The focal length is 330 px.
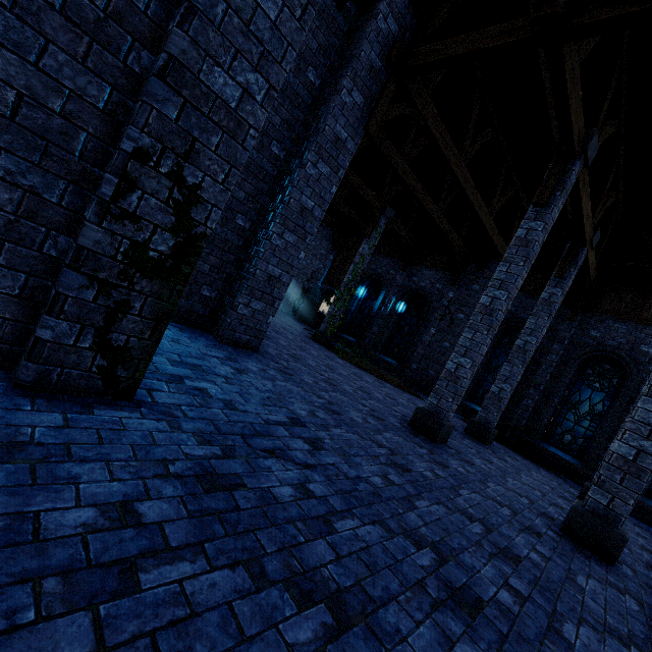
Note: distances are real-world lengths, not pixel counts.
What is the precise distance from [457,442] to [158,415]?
296 inches

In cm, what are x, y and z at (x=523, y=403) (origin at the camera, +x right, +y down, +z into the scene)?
(768, 303, 1270)

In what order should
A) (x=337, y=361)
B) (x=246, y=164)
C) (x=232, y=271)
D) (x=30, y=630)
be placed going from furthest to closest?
(x=337, y=361), (x=232, y=271), (x=246, y=164), (x=30, y=630)

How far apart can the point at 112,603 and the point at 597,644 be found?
3.85 m

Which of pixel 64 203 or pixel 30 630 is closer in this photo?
pixel 30 630

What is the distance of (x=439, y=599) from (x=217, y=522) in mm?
1727

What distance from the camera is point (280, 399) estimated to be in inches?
195

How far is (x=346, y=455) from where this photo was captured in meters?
4.11

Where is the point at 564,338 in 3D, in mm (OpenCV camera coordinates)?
(9103, 485, 12422)

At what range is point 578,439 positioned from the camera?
11727 millimetres

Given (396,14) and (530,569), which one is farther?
(396,14)

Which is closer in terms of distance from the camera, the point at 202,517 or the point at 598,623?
the point at 202,517

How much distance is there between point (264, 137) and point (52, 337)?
5279mm

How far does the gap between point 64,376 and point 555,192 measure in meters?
8.72

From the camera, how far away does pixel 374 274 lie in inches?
748

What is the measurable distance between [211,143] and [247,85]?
0.56m

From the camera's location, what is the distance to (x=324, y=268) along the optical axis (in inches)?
872

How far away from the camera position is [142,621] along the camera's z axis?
1.38m

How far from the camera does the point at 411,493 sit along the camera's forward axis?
12.9 feet

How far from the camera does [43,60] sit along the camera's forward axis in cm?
210

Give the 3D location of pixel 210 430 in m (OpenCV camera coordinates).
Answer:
(-1.12, 1.01, 3.16)

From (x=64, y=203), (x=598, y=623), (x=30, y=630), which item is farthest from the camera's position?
(x=598, y=623)

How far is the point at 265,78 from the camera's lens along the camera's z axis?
2.72 meters
